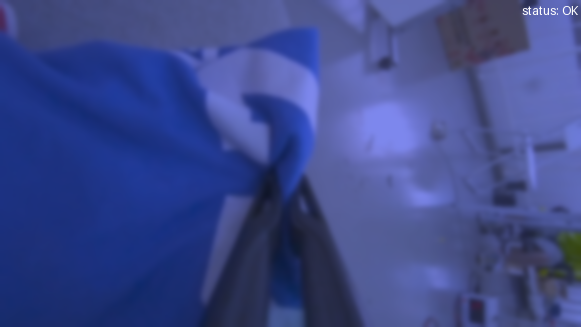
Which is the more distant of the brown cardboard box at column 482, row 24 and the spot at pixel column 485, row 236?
the spot at pixel column 485, row 236

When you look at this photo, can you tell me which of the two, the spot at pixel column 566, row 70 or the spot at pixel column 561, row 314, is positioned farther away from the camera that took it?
the spot at pixel column 561, row 314

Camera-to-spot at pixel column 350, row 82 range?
approx. 1.16 meters

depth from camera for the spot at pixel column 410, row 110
approx. 1.58 meters

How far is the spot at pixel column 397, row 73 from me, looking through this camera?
approx. 1.51 meters

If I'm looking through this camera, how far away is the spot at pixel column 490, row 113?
approx. 2.81 meters

